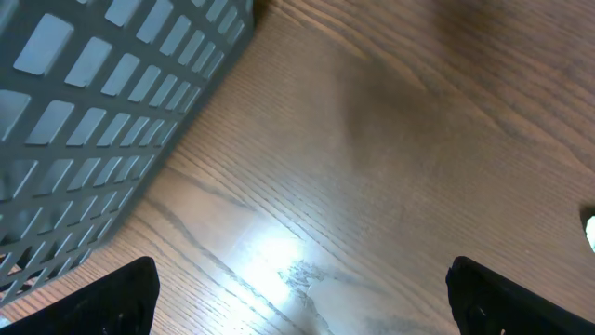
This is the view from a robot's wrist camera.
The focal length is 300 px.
Depth aside, aligning with the grey plastic lattice basket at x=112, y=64 needs a move of 9.9 centimetres to the left and 5.2 centimetres up.
In this image, the depth of the grey plastic lattice basket is roughly 16.0 centimetres.
